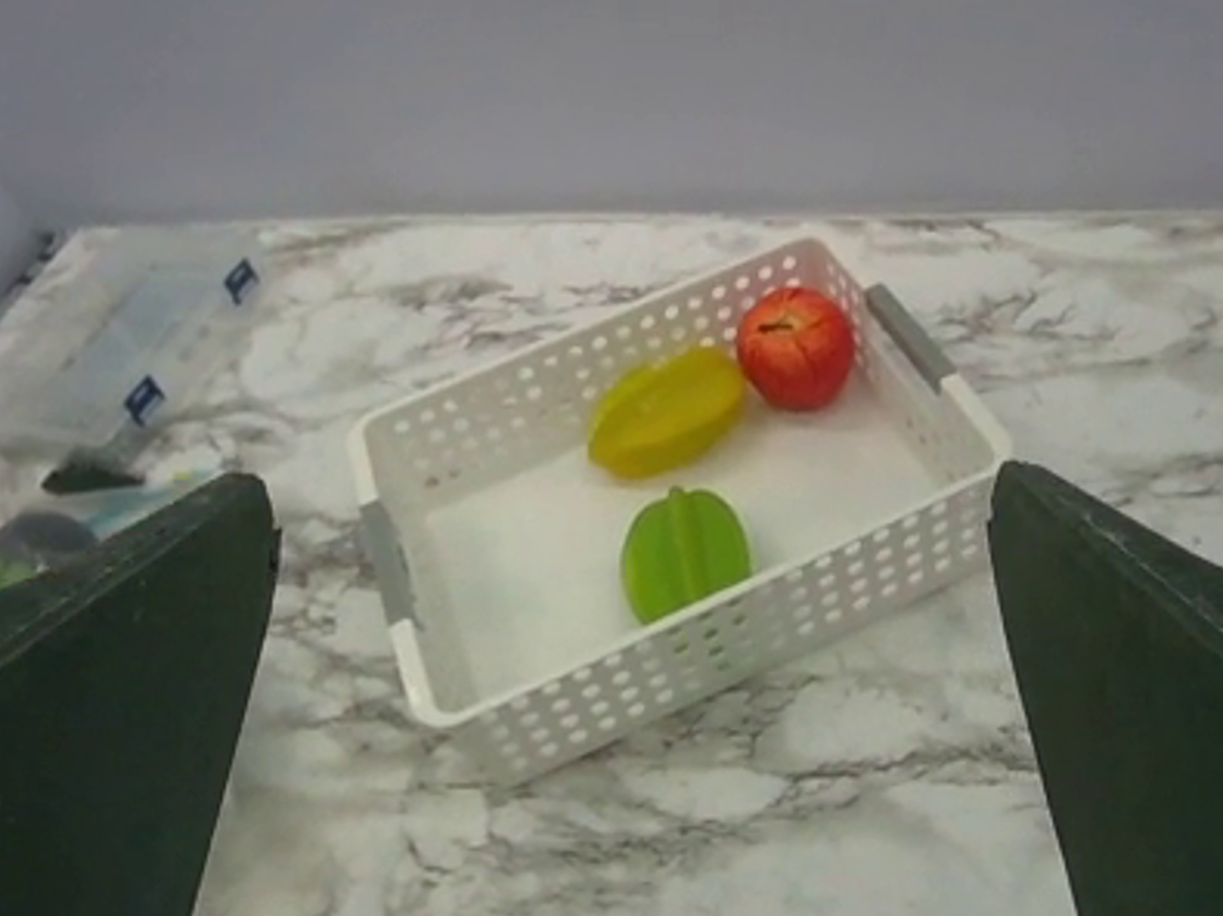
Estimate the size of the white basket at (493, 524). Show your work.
Physical span ≈ 29.6 cm
Endpoints: (388, 621), (961, 379)
Span in pixels = √((961 − 388)² + (621 − 379)²) = 622 px
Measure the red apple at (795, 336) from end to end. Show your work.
Physical span ≈ 6.8 cm
Endpoints: (795, 289), (795, 410)
Span in pixels = 410 − 289 = 121 px
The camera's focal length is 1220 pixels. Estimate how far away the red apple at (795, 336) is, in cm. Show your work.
Distance = focal length × physical span ÷ span in pixels = 1220 × 6.8 ÷ 121 = 68.6 cm
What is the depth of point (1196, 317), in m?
0.71
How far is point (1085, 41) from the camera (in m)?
0.72
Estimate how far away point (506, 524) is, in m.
0.70
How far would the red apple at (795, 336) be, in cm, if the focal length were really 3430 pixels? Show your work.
Distance = focal length × physical span ÷ span in pixels = 3430 × 6.8 ÷ 121 = 192.8 cm
